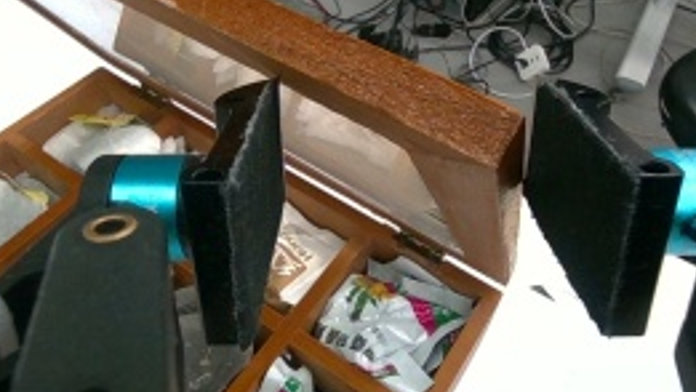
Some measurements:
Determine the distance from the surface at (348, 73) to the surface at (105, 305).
73 mm

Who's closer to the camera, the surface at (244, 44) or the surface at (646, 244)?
the surface at (646, 244)

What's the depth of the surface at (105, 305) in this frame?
62 mm

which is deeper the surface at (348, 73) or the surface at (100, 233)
the surface at (348, 73)

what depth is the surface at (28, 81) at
403 mm

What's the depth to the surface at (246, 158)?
92 mm

